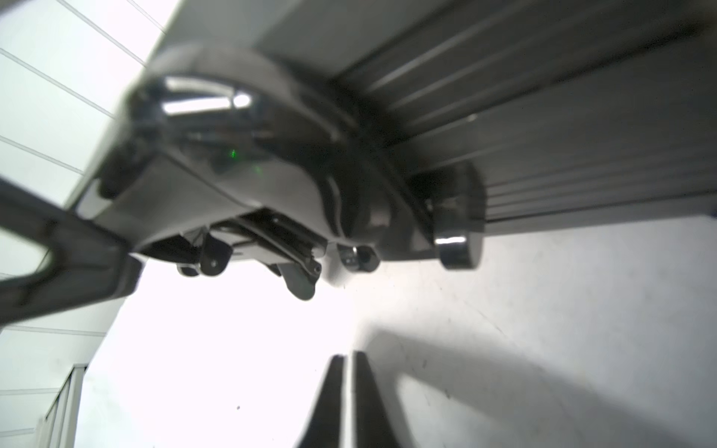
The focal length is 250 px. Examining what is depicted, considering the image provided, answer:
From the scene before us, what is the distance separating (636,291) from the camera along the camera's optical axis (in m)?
0.064

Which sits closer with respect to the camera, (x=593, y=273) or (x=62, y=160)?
(x=593, y=273)

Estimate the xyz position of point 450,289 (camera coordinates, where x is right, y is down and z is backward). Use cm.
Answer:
(3.7, 2.3, -9.4)

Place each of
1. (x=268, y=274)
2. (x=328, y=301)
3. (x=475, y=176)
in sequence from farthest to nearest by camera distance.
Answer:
(x=268, y=274) > (x=328, y=301) > (x=475, y=176)

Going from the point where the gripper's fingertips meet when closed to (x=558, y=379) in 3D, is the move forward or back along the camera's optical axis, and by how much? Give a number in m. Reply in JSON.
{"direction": "back", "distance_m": 0.028}

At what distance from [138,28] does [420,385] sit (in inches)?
20.74

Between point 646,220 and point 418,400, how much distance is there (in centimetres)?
8.2

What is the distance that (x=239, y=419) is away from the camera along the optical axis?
133 millimetres

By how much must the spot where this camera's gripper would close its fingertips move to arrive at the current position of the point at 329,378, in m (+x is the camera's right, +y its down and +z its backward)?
(-0.007, -0.005, 0.017)

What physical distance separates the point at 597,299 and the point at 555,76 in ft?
0.196

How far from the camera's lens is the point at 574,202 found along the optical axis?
6.5 centimetres

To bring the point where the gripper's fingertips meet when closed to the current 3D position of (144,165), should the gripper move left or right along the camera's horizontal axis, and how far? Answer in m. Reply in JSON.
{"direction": "left", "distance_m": 0.041}

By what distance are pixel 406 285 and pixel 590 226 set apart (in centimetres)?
6.2

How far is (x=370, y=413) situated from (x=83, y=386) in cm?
47.2

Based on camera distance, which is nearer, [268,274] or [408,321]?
[408,321]

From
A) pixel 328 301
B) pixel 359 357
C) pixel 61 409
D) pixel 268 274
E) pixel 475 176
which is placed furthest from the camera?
pixel 61 409

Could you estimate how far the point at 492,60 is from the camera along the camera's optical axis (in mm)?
40

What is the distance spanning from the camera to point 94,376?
317 millimetres

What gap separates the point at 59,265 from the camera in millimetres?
62

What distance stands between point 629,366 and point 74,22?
566 mm

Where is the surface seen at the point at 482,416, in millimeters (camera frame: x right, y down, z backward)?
(39, 53, -73)

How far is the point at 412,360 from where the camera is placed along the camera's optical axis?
92mm

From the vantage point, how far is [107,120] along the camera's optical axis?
0.357 m

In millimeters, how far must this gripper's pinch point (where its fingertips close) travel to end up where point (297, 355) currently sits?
42

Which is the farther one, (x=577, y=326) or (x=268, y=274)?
(x=268, y=274)

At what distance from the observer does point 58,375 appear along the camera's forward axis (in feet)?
1.224

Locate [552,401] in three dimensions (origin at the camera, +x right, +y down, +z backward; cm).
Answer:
(5.4, 4.4, -6.6)
